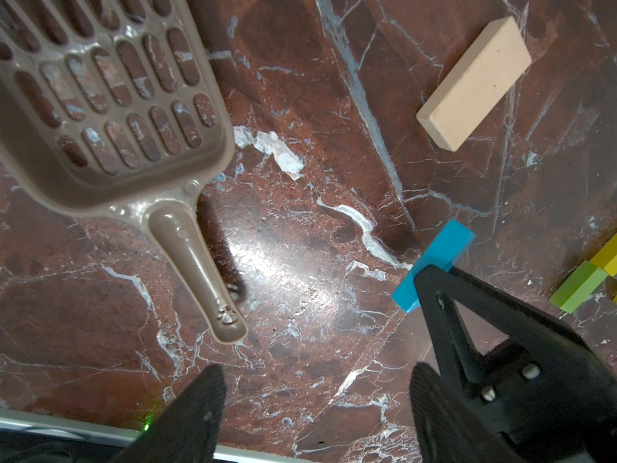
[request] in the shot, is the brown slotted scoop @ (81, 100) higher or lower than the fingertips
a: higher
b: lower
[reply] a
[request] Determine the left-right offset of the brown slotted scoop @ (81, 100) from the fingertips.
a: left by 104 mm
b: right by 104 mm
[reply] a
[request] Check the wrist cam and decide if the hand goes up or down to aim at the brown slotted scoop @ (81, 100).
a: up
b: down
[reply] a
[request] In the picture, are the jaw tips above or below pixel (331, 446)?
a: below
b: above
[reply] b
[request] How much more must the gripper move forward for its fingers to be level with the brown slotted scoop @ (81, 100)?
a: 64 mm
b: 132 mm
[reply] a
